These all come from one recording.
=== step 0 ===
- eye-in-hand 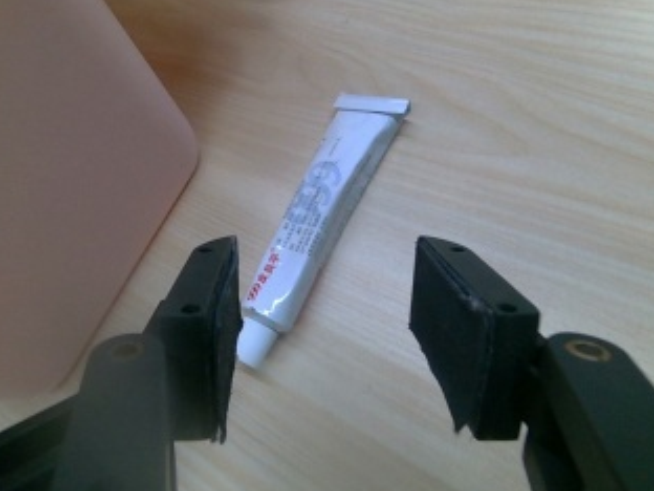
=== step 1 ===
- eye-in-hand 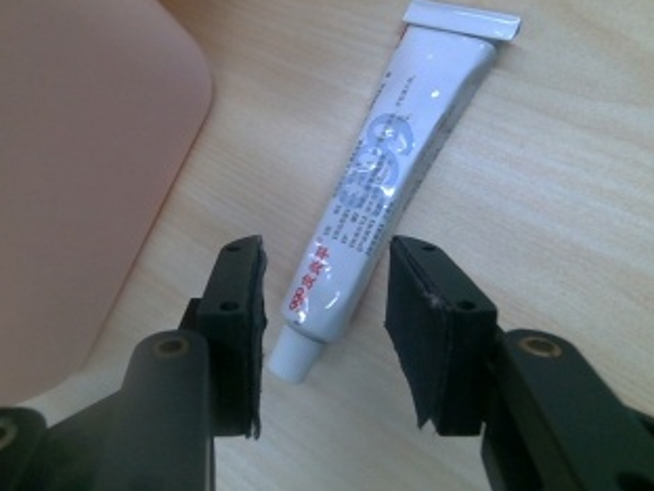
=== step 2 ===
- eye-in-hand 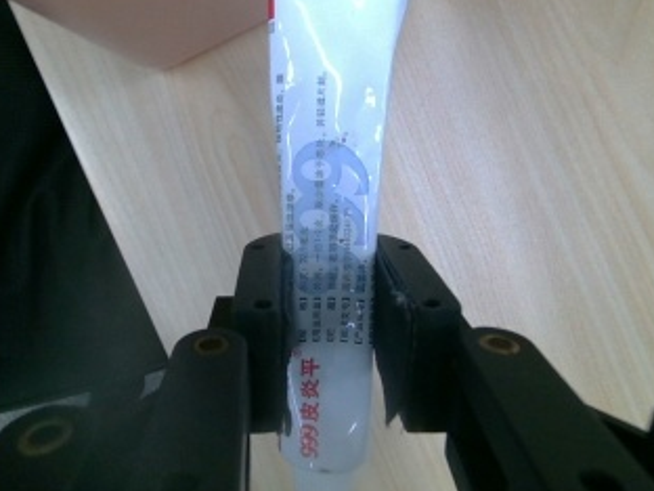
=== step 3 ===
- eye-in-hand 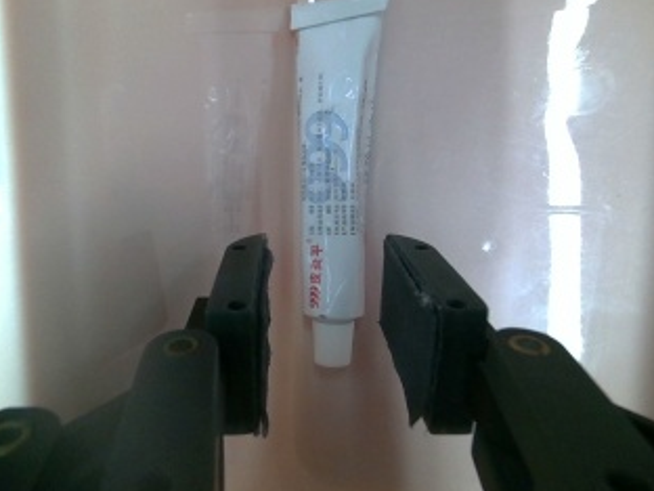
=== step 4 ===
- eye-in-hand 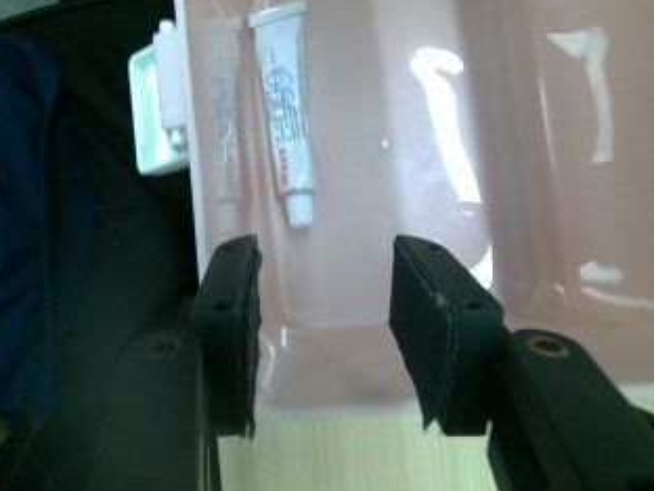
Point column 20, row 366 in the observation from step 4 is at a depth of 311 mm.
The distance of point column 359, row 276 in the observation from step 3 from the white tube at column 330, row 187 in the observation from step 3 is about 32 mm.
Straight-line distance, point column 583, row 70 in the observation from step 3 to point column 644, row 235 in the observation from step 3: 57 mm.
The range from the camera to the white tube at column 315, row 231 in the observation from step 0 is 179 mm.
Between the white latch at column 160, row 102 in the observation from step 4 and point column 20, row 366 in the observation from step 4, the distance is 274 mm.
